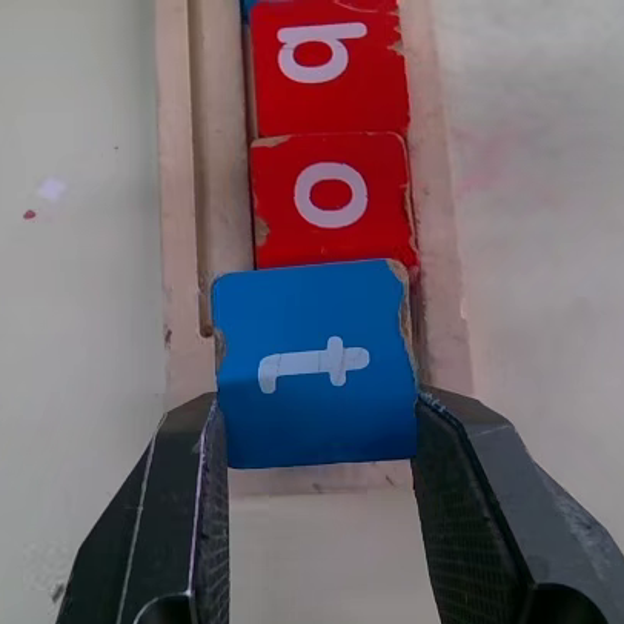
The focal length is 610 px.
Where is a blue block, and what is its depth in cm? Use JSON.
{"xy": [315, 368], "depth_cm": 9.1}
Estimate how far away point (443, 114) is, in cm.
12.3
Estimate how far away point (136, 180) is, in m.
0.124
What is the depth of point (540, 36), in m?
0.126
